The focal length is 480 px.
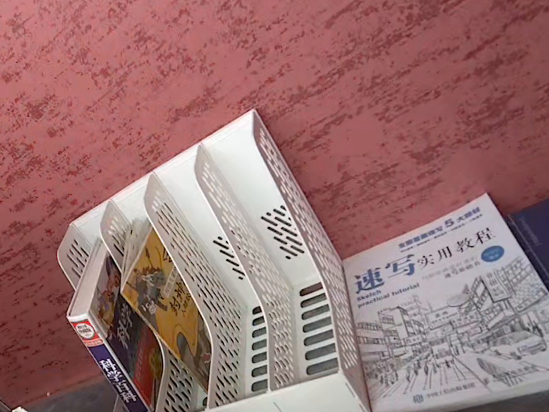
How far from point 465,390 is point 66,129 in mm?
547

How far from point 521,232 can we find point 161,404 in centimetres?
46.9

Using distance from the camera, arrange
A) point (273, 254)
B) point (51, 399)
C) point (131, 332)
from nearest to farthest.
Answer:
point (131, 332) < point (273, 254) < point (51, 399)

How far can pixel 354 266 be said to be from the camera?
2.414 feet

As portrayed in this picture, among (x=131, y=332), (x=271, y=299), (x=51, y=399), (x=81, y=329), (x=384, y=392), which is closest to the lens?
(x=81, y=329)

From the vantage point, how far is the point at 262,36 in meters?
0.59

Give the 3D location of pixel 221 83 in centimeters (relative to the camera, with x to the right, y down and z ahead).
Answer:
(-6.9, -13.7, 61.4)

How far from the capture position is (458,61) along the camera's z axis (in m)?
0.63

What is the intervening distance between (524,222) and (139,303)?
46.0 cm

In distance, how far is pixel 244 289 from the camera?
2.546 ft

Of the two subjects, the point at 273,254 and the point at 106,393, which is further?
the point at 106,393

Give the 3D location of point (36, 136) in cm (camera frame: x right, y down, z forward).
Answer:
(-32.8, -9.4, 62.9)

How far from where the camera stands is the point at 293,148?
2.181 ft

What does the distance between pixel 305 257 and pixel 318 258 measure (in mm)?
131

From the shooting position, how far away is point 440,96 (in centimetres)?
64.4

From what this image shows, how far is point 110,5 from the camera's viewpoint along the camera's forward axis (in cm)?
55.7

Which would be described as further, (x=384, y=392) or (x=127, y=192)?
(x=127, y=192)

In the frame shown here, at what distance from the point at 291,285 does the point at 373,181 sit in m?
0.18

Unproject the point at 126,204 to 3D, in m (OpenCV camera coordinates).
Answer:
(-0.215, -0.004, 0.679)

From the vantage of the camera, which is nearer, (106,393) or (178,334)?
(178,334)

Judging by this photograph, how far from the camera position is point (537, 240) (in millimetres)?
639

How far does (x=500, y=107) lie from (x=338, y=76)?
7.25 inches

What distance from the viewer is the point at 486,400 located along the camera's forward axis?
52.1cm
